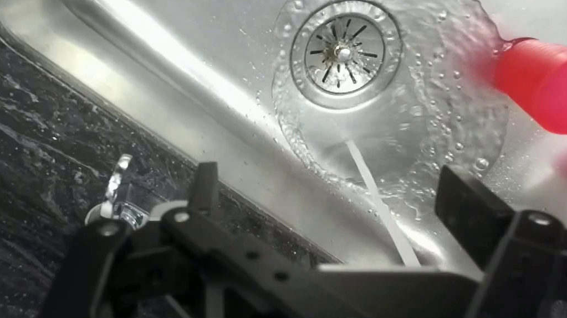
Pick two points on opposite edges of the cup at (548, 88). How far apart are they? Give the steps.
Real span ~ 7.7 cm
Edges: (542, 126), (557, 45)
Span in the image = sqrt((557 - 542)**2 + (126 - 45)**2) = 82 px
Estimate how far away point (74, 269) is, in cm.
9.3
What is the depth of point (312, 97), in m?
0.422
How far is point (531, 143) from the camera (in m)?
0.455
